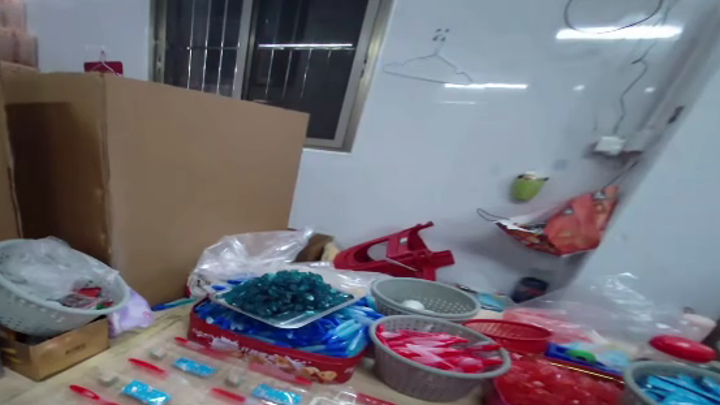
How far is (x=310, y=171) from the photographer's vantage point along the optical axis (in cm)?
231.8

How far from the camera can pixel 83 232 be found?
0.68 meters

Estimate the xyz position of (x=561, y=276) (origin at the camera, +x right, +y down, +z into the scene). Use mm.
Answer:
(967, 511, 2316)

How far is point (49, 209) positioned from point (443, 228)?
1.92 meters

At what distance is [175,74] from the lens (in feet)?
8.06

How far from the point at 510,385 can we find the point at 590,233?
142.0 centimetres

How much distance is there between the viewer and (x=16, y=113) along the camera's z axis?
2.338ft

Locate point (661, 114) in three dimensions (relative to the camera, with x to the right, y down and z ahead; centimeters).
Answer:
(102.3, -36.8, 194.8)

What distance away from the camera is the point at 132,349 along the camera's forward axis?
619mm

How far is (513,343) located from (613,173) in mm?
1489

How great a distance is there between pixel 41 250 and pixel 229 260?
408 millimetres

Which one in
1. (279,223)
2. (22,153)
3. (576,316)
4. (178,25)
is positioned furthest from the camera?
(178,25)

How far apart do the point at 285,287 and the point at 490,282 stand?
5.929ft

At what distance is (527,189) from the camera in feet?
7.12

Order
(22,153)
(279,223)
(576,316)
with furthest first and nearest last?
(279,223)
(576,316)
(22,153)

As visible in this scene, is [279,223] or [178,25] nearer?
[279,223]

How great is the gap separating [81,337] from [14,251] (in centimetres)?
22.3

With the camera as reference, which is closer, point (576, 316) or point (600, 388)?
point (600, 388)

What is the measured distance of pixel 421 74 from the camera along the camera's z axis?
2116mm

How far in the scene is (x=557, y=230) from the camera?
1998 millimetres

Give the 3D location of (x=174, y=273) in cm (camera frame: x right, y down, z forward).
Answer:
(-42.1, 20.5, 86.1)

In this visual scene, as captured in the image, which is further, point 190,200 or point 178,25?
point 178,25

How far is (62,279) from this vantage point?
0.53 m
